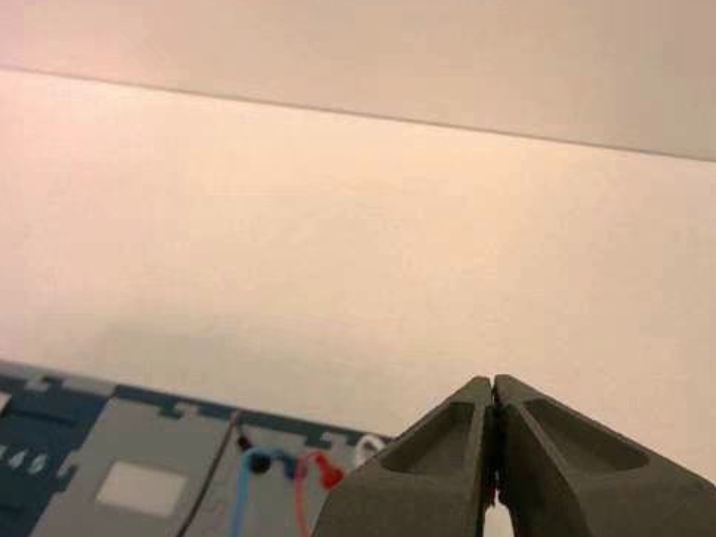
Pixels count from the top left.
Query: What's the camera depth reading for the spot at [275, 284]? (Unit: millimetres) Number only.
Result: 558
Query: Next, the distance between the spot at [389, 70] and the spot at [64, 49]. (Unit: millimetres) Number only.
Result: 392
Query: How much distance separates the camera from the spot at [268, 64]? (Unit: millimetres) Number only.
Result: 666
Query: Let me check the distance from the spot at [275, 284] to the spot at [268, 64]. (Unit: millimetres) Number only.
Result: 247
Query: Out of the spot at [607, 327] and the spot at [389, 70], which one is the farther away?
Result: spot at [389, 70]
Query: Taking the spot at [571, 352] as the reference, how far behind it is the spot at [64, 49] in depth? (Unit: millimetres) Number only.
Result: 306
